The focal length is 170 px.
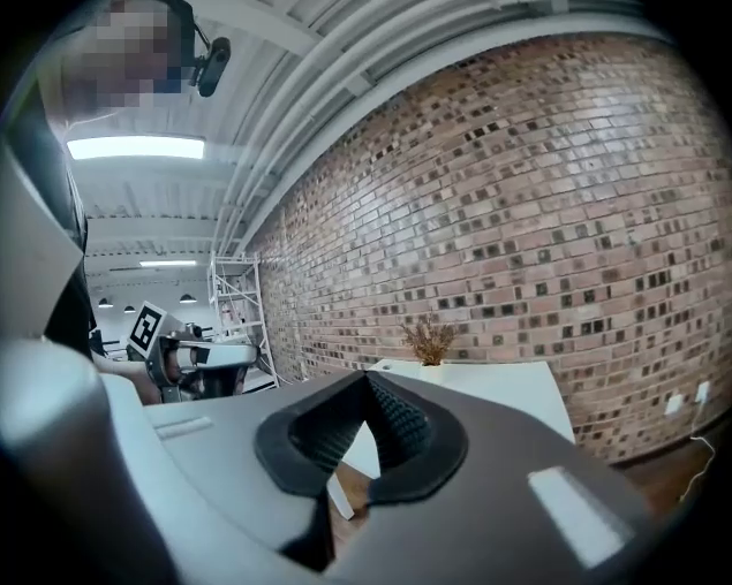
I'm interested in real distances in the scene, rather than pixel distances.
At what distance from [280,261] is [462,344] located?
71.10 inches

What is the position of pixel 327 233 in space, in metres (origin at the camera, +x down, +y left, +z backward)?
(-0.432, 0.277, -1.214)

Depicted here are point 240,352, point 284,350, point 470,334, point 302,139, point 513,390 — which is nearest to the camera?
point 240,352

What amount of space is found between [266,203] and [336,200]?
1.512m

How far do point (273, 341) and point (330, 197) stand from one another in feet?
6.170

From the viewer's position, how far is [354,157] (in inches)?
39.31

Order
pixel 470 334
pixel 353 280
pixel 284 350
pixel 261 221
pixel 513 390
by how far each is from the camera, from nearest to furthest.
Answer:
pixel 513 390, pixel 470 334, pixel 353 280, pixel 284 350, pixel 261 221

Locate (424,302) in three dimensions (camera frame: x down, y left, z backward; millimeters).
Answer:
(47, -280, -805)

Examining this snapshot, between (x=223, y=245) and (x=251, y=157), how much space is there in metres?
2.141

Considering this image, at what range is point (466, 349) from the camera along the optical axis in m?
0.691

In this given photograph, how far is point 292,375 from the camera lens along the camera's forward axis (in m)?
1.825

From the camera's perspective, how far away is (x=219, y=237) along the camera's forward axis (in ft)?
8.442

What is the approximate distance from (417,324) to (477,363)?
33.1 centimetres

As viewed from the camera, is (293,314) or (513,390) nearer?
(513,390)

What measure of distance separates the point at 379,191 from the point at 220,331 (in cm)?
229.3

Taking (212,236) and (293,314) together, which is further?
(212,236)

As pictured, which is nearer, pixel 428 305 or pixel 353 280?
pixel 428 305

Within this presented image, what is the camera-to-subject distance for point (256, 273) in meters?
2.202

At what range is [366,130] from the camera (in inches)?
36.07

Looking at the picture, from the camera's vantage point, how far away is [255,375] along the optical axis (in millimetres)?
2312

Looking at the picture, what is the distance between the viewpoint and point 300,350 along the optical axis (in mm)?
1625

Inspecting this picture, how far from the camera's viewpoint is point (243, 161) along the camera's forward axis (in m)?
1.205

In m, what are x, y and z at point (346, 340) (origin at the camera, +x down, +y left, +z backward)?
(0.331, 0.135, -1.177)
